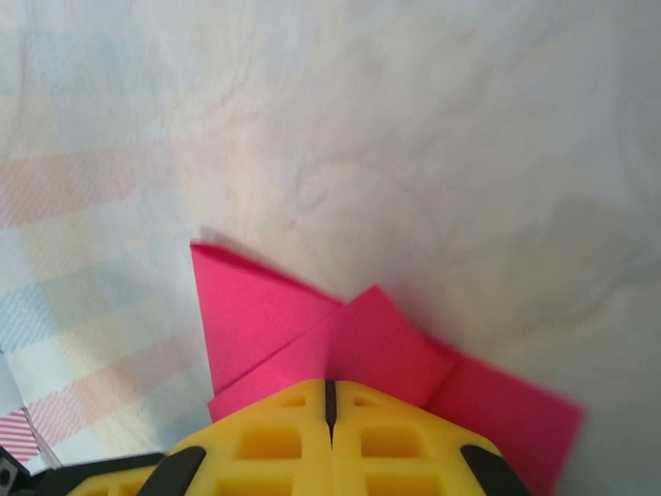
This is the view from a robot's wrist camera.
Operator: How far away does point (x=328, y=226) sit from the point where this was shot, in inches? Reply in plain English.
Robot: The distance from the camera to point (x=328, y=226) is 3.1 inches.
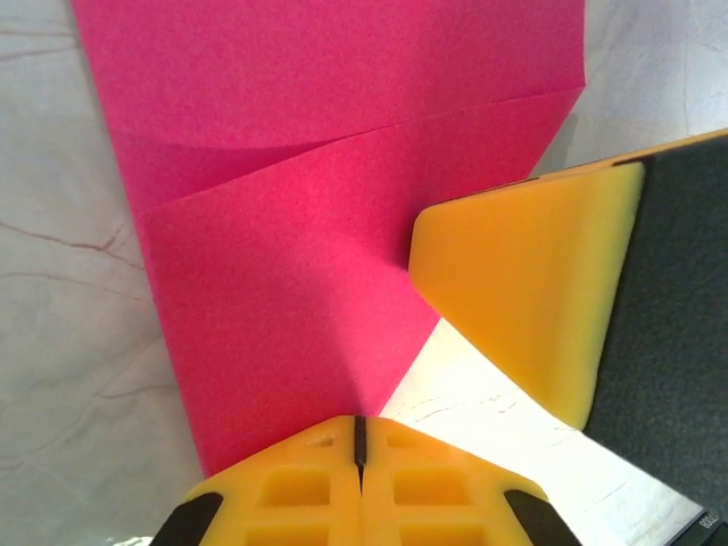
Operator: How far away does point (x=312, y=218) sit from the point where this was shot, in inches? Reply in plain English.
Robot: The distance from the camera to point (x=312, y=218) is 2.8 inches.
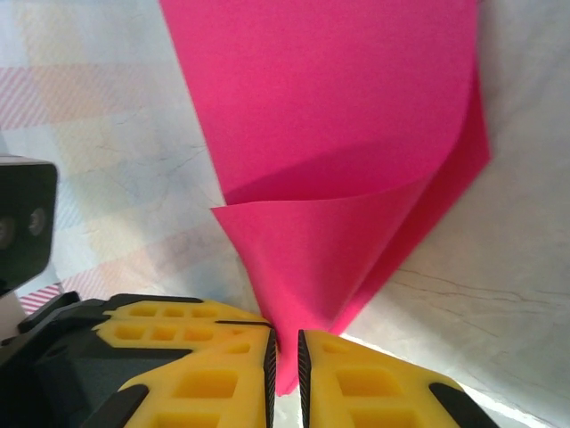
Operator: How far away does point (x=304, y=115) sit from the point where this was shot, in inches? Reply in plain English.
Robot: The distance from the camera to point (x=304, y=115) is 3.8 inches.
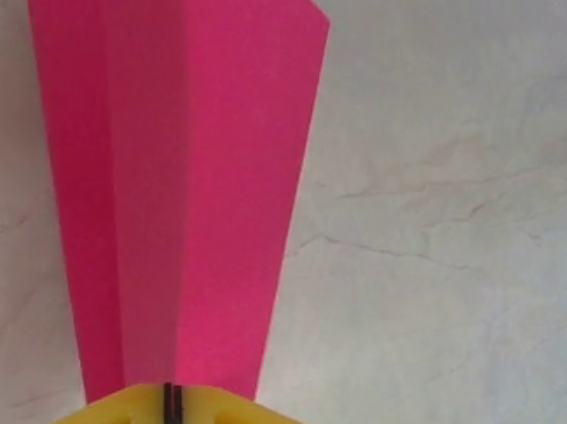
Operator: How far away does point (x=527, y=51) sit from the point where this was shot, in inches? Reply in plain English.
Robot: The distance from the camera to point (x=527, y=51) is 13.3 inches.
